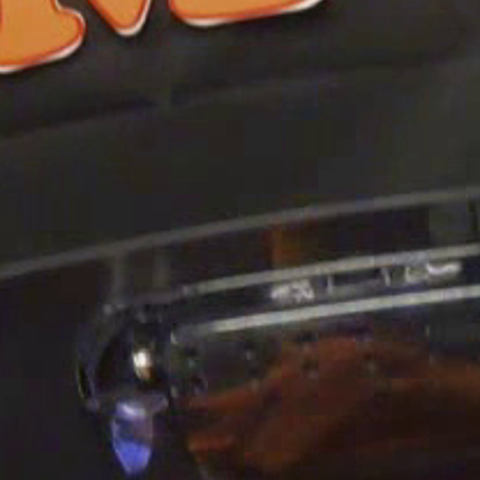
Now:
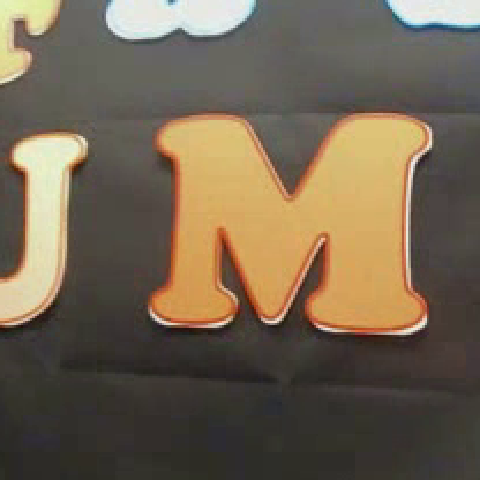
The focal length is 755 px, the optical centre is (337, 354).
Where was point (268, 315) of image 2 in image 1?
[125, 23]
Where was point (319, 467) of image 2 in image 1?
[238, 206]
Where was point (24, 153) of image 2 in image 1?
out of view
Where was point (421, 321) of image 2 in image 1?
out of view
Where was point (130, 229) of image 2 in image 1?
out of view
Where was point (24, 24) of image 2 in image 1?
out of view
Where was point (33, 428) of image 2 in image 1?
out of view
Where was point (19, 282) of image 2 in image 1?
out of view
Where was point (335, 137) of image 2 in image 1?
out of view
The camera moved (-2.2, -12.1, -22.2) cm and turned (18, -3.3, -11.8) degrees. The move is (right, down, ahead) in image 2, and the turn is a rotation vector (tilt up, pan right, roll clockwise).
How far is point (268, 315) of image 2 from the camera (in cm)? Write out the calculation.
Match in image 1: (125, 23)
Lens distortion: too large to triangulate
Estimated depth ≈ 103.3 cm
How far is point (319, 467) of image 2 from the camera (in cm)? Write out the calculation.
Match in image 1: (238, 206)
Lens distortion: too large to triangulate
Estimated depth ≈ 103.1 cm
